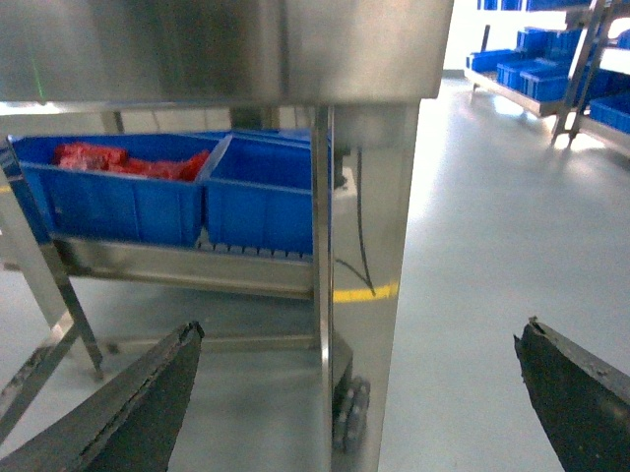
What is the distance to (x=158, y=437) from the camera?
83mm

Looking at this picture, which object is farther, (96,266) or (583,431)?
(96,266)

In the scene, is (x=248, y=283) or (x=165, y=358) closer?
(x=165, y=358)

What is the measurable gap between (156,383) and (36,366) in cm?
86.4

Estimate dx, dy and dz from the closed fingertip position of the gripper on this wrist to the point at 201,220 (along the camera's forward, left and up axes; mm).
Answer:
(844, 295, 80)

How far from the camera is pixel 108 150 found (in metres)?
1.094

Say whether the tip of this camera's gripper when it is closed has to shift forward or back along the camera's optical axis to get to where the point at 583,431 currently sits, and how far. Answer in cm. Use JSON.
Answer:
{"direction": "back", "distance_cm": 2.4}

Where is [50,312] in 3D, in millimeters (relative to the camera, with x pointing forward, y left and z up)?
(895, 616, -155)

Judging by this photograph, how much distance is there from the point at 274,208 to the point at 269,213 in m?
0.018

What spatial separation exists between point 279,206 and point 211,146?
372mm

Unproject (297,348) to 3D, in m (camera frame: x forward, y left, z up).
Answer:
(1.049, 0.061, -0.278)

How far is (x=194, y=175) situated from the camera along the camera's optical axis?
1.059m

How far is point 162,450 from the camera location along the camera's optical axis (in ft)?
0.279

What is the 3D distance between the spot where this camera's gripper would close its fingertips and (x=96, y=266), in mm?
980

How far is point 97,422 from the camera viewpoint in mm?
68

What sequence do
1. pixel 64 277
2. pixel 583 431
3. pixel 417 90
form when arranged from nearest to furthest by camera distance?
pixel 583 431
pixel 417 90
pixel 64 277

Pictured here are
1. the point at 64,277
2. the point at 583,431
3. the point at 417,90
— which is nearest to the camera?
the point at 583,431

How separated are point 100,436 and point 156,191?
877mm

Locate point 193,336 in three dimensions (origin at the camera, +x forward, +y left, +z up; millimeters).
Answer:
(100, 32, -23)

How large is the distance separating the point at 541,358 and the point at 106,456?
0.297 ft

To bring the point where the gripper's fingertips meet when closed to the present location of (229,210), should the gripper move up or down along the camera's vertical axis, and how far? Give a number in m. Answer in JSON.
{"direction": "up", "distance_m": 0.101}

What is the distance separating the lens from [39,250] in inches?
29.90

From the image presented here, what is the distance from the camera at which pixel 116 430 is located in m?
0.070

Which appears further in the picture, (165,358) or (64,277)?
(64,277)

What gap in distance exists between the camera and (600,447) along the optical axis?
0.073 meters

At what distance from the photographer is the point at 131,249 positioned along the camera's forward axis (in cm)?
89.1

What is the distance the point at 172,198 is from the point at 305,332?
459mm
